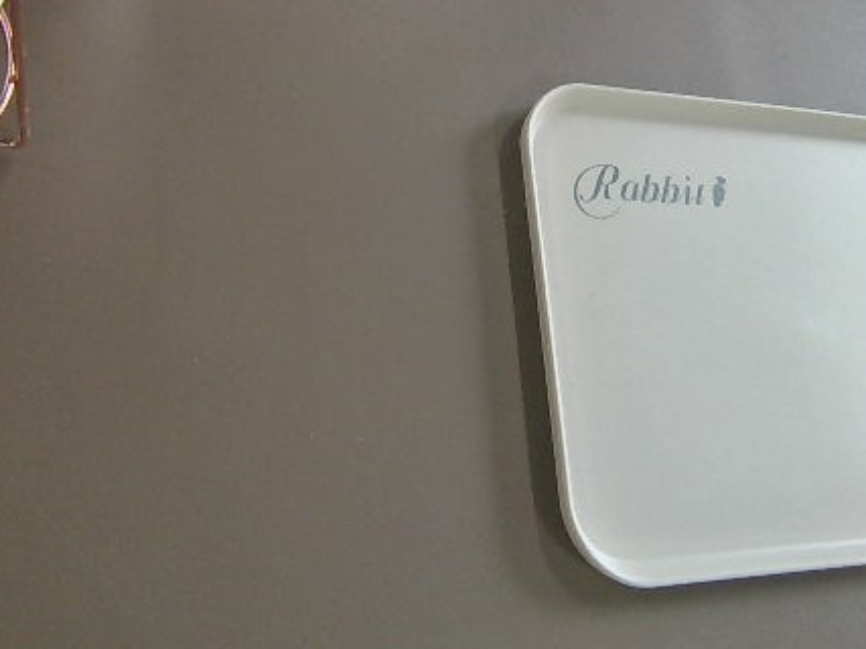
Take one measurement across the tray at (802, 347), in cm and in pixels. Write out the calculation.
True size ~ 22.2 cm
Opposite edges: (774, 108), (823, 566)
Apparent size = sqrt((823 - 774)**2 + (566 - 108)**2) = 461 px
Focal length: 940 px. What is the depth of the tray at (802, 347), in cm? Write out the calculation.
Distance from the camera = focal length * true size / apparent size = 940 * 22.2 / 461 = 45.3 cm
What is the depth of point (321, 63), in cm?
41.3
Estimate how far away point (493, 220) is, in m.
0.42
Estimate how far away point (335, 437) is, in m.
0.36
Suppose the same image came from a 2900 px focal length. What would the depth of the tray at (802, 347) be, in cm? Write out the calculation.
Distance from the camera = focal length * true size / apparent size = 2900 * 22.2 / 461 = 139.7 cm
